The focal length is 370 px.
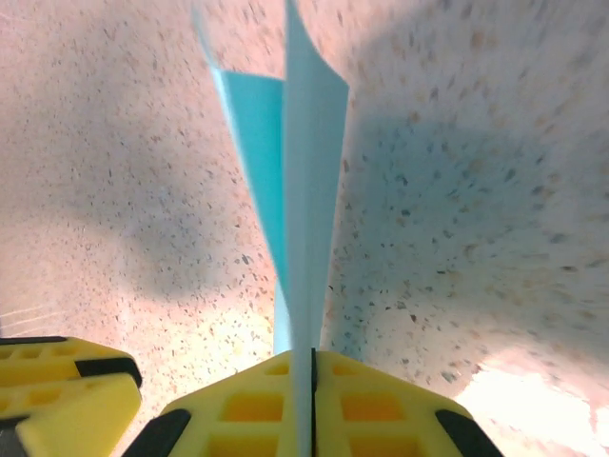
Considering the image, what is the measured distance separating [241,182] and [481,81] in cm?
10.4

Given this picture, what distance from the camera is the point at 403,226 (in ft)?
0.402

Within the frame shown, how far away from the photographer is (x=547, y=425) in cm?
10.3

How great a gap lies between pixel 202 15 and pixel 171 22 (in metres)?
0.025

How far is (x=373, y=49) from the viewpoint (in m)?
0.121

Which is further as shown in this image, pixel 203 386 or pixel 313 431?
pixel 203 386

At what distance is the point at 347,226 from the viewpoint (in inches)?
5.36

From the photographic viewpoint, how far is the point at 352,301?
0.139 metres

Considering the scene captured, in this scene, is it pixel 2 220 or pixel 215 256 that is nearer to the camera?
pixel 215 256

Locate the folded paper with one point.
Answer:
[303, 190]

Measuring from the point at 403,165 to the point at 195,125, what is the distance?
11.2 centimetres

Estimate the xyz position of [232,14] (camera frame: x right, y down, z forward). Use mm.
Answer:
(-31, -93, 158)

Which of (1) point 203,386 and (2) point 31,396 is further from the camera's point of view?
(1) point 203,386

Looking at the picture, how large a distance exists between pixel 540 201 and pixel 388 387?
66 millimetres

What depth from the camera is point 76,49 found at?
0.255m

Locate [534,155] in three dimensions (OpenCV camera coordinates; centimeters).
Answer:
(6.0, -2.0, 9.7)

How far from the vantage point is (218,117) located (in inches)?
6.78

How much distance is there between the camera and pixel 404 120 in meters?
0.117
